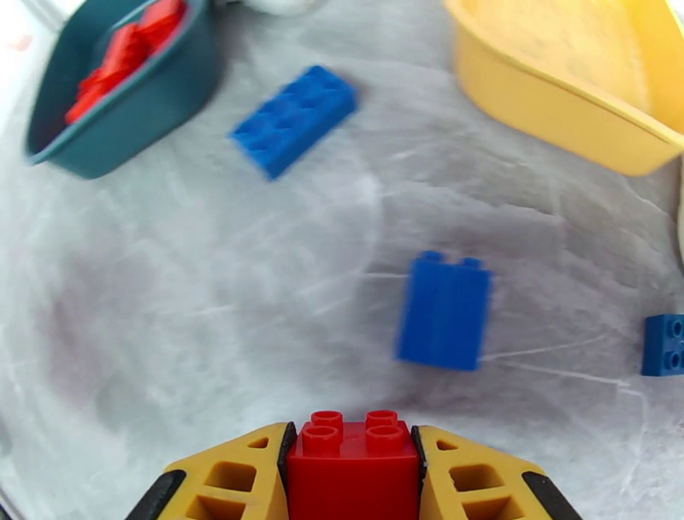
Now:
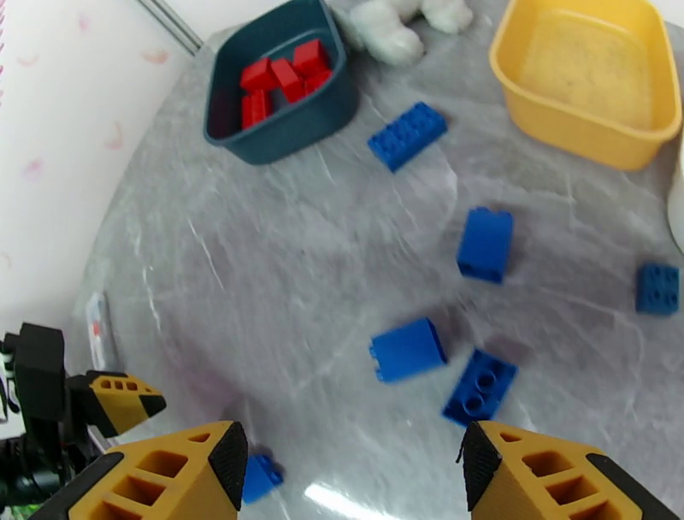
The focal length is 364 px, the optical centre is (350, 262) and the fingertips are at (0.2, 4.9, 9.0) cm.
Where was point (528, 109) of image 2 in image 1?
[504, 76]
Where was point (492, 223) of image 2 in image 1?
[454, 281]
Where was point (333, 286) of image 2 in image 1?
[200, 377]
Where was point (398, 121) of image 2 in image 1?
[282, 96]
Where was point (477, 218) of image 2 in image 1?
[429, 272]
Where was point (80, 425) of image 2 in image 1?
out of view
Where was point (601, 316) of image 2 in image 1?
[600, 390]
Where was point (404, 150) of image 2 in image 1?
[291, 145]
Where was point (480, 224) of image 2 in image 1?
[436, 283]
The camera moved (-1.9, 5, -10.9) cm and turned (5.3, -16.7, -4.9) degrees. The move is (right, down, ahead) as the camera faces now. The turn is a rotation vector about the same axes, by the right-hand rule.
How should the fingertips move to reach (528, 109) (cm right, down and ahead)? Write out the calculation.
Match in image 1: (504, 76)
Lens distortion: too large to triangulate
Estimated depth ≈ 22.0 cm
Right of the camera ≈ 12.9 cm
Down from the camera ≈ -11.1 cm
Offset = (right, down, depth) − fingertips = (12.9, -11.1, 22.0) − (0.2, 4.9, 9.0) = (12.7, -16.0, 13.0) cm
Would the fingertips close on that exact spot? no
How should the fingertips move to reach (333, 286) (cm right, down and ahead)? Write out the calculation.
Match in image 1: (200, 377)
Lens distortion: small
Without the rotation = (200, 377) rotated by (-5.3, 16.7, 4.9) degrees = (301, 397)
Disparity in y = 397 − 286 = 111 px
Pixels from centre = 397 − 262 = 135 px
Depth = (focal length × move down − pixels from centre × move ahead) ÷ disparity = (364 × 5 − 135 × (-10.9)) ÷ 111 = (1820 − (-1471.5)) ÷ 111 = 3291.5 ÷ 111 = 29.7 cm
Right of the camera = (x − centre x) × depth ÷ focal length = (333 − 350) × 29.7 ÷ 364 = -1.4 cm
Down from the camera = (y − centre y) × depth ÷ focal length = (286 − 262) × 29.7 ÷ 364 = 2.0 cm
Offset = (right, down, depth) − fingertips = (-1.4, 2.0, 29.7) − (0.2, 4.9, 9.0) = (-1.6, -2.9, 20.7) cm
Would the fingertips close on that exact spot? no
